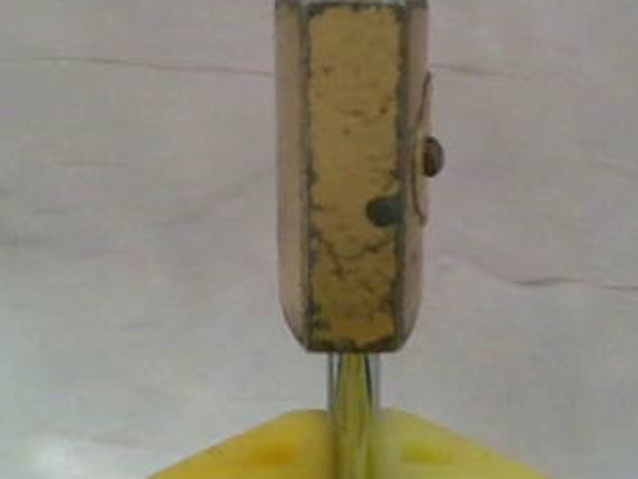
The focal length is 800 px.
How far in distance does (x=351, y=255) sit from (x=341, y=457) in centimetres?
2.1

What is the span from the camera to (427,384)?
199 mm

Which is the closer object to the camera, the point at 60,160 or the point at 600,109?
the point at 600,109

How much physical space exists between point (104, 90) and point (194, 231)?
45 mm

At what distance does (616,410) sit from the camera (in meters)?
0.19

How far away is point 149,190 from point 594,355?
0.387 feet

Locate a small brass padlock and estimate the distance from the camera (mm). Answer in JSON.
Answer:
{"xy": [351, 174], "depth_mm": 61}

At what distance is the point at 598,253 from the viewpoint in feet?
0.62

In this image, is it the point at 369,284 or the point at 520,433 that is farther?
the point at 520,433

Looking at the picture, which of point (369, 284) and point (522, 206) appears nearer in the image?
point (369, 284)

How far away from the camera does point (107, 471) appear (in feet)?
0.71

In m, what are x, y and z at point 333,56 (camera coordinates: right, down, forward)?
(0.001, -0.014, 0.059)

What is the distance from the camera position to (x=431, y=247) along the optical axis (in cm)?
19.7

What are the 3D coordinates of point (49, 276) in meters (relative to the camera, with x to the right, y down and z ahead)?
(-0.072, 0.009, 0.218)

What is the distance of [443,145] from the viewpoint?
0.20 meters

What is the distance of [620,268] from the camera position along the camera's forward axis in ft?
0.62

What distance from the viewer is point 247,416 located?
20.9 cm

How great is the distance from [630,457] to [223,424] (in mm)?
99
